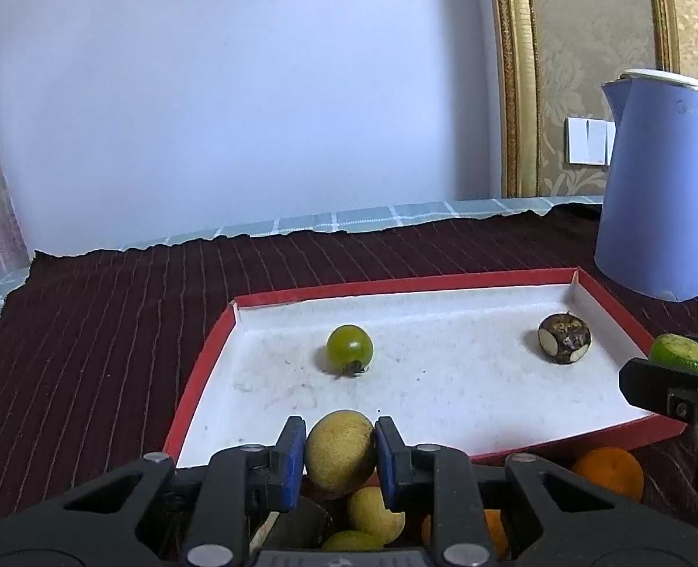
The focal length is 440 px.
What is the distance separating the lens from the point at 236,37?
2.534 ft

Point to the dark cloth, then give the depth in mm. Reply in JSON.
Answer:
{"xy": [110, 355], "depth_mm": 362}

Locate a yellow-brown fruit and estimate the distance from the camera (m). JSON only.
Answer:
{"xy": [341, 451], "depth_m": 0.123}

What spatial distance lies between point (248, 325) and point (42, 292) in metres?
0.39

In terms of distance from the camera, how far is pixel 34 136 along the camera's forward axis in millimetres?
848

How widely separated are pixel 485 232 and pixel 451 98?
1.352 feet

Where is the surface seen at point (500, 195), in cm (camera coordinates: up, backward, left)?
(17.4, -79.9, -29.2)

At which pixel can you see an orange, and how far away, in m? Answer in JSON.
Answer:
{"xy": [610, 473], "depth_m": 0.173}

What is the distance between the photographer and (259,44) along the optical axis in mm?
780

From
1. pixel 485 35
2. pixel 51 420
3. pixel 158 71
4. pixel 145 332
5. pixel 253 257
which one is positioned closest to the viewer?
pixel 51 420

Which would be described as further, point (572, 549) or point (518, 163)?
point (518, 163)

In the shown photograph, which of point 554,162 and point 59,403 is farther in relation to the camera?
point 554,162

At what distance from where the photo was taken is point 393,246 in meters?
0.53

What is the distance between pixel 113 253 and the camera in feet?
2.04

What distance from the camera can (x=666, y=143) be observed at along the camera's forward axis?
32.4 cm

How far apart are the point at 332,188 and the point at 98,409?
706mm

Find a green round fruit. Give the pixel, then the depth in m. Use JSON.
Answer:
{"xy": [350, 347], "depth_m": 0.299}

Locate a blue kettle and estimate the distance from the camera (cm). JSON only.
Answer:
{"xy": [671, 191], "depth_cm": 33.6}

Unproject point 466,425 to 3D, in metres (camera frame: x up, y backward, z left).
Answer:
(-0.087, -0.255, -0.074)

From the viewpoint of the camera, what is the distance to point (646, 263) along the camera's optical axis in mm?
373

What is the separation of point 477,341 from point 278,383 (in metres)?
0.16

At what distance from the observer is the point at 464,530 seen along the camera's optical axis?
64 millimetres
